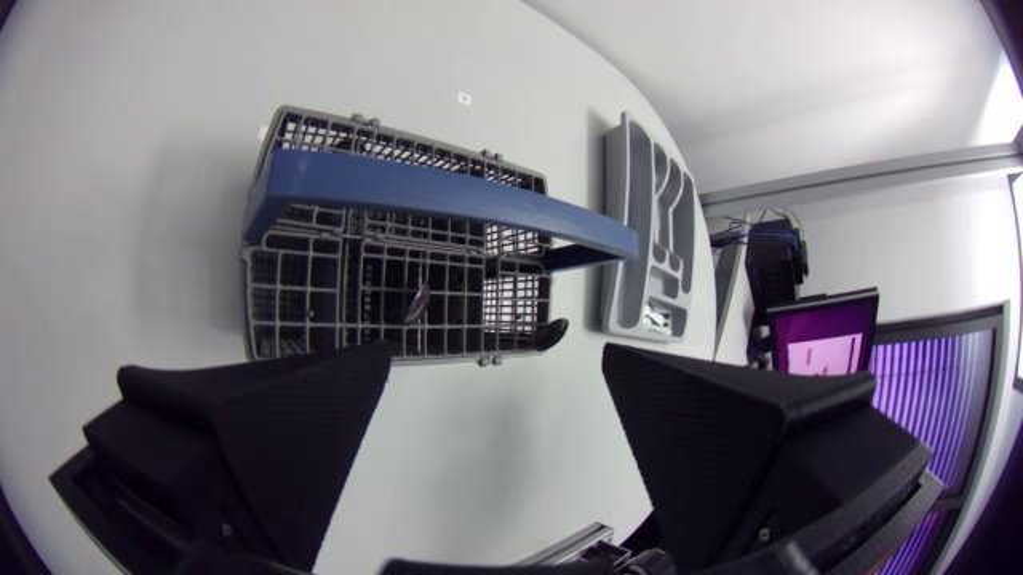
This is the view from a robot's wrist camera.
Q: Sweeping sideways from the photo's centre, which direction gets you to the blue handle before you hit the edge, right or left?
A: left
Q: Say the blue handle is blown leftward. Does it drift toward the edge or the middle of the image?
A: the edge
